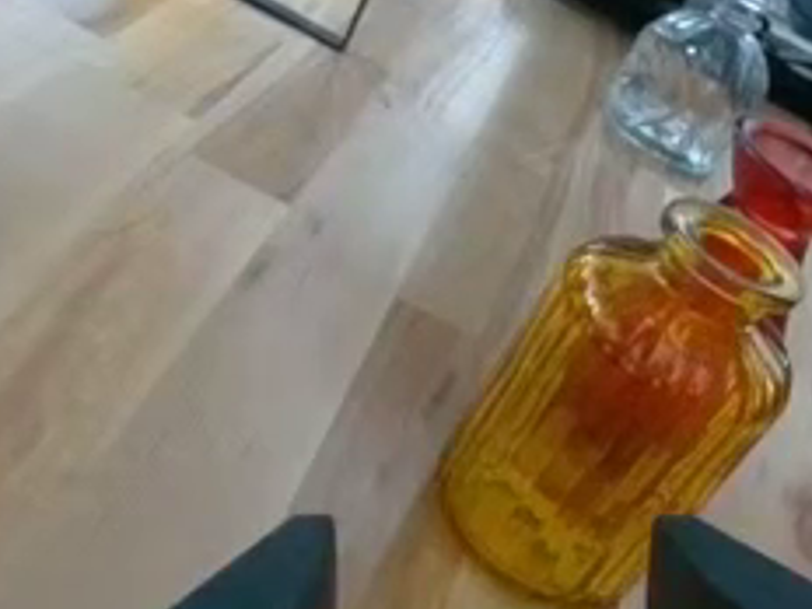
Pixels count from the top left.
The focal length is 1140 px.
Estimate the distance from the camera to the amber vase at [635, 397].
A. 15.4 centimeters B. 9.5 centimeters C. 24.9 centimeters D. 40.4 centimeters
C
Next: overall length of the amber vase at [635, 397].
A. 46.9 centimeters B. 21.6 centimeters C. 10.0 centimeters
C
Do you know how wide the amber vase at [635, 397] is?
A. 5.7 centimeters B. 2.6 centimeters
A
